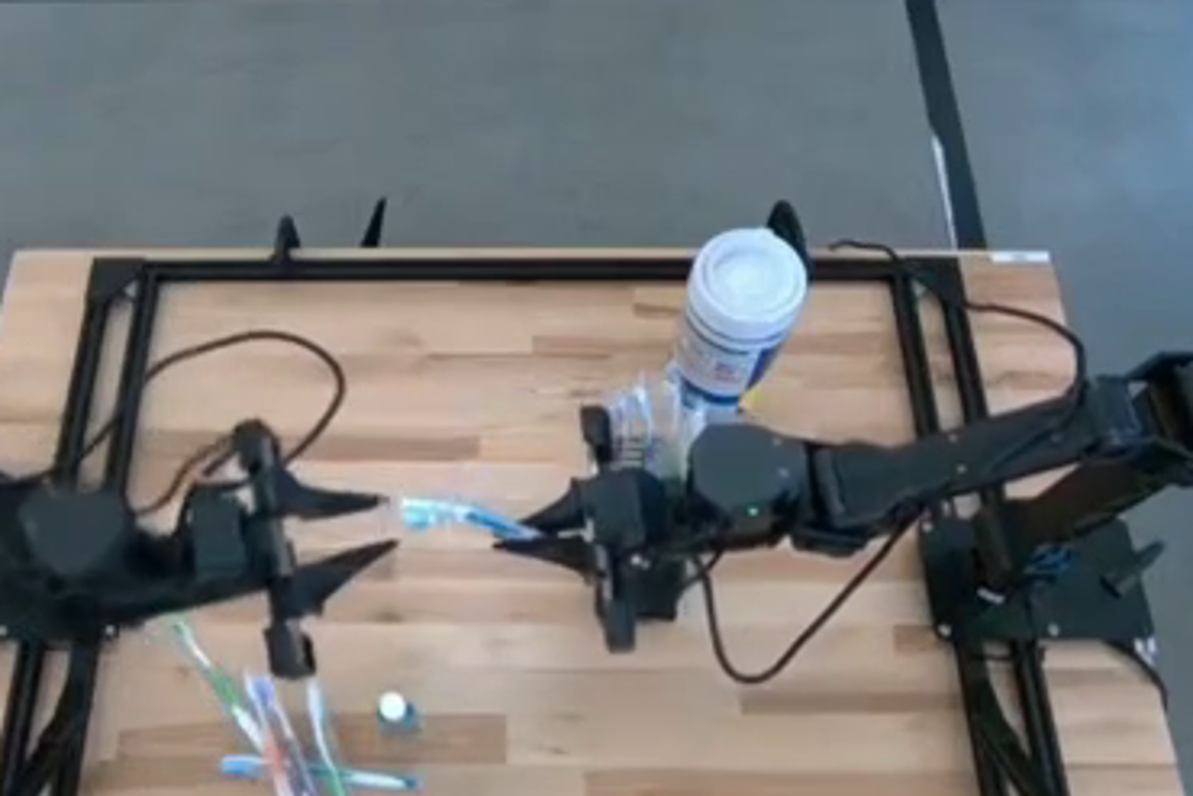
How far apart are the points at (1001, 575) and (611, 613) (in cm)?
39.8
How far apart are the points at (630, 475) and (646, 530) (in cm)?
3.9
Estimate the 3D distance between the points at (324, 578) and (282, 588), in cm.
2.9
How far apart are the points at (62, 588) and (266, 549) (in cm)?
13.7
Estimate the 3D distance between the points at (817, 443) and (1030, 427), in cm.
14.1
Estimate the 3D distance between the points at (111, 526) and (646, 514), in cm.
34.7
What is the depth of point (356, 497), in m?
0.722
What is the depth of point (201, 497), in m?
0.656
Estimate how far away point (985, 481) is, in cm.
70.6
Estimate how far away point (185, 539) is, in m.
0.702
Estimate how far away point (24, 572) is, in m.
0.721
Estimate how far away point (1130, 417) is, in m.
0.656
